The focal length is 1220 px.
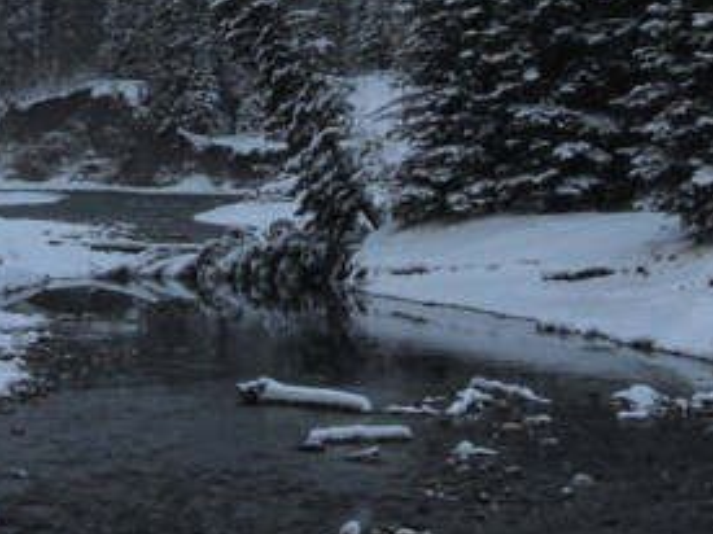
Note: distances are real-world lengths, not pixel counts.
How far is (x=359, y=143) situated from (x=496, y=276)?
6.33 meters

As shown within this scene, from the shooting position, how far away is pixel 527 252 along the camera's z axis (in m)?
36.1

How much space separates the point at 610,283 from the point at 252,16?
12.7 metres

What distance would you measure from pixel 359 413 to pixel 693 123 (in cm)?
1583

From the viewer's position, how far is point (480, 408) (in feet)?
60.6

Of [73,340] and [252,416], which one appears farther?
[73,340]

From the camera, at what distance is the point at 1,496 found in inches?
505

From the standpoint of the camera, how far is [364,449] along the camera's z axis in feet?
51.7

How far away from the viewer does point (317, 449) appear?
51.5 feet

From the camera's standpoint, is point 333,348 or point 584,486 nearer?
point 584,486

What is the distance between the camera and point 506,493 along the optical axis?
45.3ft

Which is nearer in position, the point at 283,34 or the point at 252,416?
the point at 252,416

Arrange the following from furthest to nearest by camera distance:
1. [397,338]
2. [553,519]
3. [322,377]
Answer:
1. [397,338]
2. [322,377]
3. [553,519]

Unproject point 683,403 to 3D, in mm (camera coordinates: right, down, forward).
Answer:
(4644, 2001, 19008)

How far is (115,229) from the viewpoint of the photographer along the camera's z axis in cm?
5479

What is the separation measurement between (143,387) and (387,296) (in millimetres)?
15658

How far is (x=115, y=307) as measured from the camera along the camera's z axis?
102 ft

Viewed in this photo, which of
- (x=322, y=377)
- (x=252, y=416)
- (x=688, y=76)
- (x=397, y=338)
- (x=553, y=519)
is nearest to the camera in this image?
(x=553, y=519)

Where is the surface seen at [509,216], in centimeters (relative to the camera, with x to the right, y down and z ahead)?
(463, -157, 4000)

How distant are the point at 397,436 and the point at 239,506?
3927mm

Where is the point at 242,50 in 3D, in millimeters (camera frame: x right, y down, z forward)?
(-3394, -6368, 35997)

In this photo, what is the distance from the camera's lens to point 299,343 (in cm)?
2570

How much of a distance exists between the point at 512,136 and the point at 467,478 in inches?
1025
